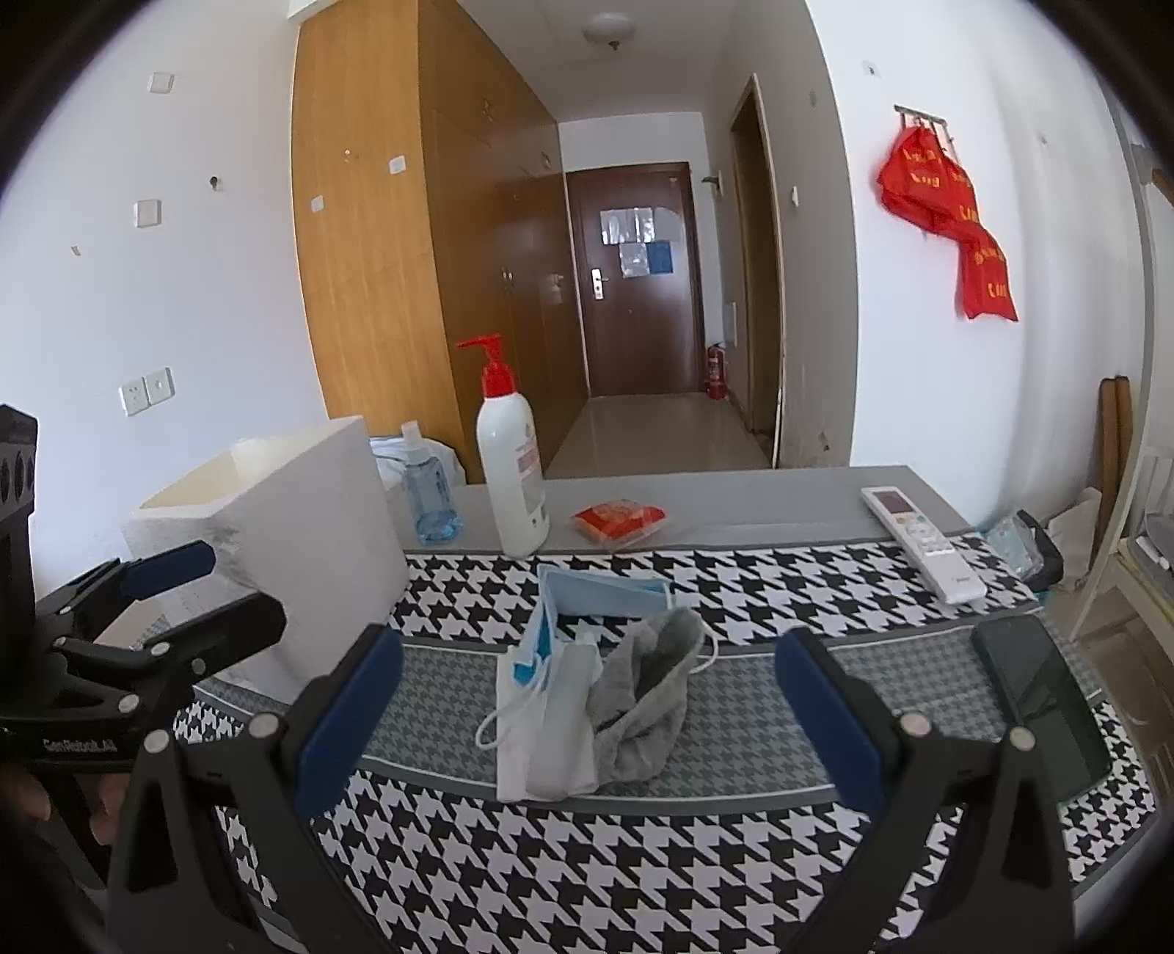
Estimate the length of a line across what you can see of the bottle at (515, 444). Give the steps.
Physical size ≈ 5.4 cm
Endpoints: (478, 451), (537, 440)
Size in the image = √((537 - 478)² + (451 - 440)²) = 60 px
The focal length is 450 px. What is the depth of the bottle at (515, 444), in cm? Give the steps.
Distance = focal length · physical size / size in the image = 450 · 5.4 / 60 = 40.5 cm
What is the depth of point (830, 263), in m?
1.15
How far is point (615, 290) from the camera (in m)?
3.48
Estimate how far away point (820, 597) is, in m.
0.31
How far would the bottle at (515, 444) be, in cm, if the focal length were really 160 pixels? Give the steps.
Distance = focal length · physical size / size in the image = 160 · 5.4 / 60 = 14.4 cm
